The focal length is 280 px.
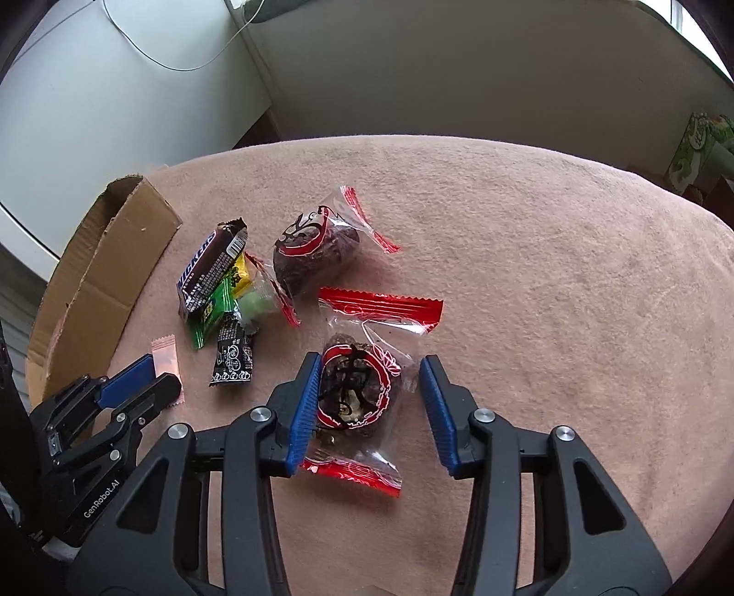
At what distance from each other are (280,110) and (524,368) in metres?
0.813

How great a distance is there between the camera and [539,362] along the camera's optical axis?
0.113 meters

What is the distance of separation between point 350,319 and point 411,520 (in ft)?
0.316

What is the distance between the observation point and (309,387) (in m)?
0.092

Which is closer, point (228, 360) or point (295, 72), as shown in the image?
point (228, 360)

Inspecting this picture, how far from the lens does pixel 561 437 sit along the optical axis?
0.197 feet

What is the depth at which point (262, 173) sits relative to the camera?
0.731 feet

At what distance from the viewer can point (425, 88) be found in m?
0.497

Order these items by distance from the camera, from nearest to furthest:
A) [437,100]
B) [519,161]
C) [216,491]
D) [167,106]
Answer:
[216,491] < [519,161] < [167,106] < [437,100]

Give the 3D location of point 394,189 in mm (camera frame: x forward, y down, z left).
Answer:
(180, -67, -17)

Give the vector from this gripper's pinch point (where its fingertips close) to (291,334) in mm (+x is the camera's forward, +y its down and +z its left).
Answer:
(18, -12, 43)

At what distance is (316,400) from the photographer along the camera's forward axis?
100mm

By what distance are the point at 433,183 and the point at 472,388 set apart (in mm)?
129

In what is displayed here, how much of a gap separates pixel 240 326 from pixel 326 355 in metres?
0.066

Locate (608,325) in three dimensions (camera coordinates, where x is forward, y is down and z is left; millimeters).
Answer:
(109, 19, -128)

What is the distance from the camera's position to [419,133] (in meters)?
0.615

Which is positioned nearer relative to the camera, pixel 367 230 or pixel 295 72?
pixel 367 230

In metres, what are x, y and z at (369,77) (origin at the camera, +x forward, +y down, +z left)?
(0.507, -0.478, -0.003)

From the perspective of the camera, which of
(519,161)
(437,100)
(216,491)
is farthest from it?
(437,100)

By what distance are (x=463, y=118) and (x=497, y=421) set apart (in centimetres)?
66.2

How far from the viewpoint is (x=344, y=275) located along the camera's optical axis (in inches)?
6.17

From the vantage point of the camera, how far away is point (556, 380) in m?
0.107

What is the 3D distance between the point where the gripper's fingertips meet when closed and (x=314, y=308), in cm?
4.6

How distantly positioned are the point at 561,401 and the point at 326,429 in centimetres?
10.7

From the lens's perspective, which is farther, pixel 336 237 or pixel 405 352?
pixel 336 237

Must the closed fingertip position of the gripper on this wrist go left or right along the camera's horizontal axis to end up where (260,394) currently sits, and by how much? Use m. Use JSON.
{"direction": "left", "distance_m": 0.058}

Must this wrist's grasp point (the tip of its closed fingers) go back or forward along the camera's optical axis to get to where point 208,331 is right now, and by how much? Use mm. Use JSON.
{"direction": "forward", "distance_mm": 24}
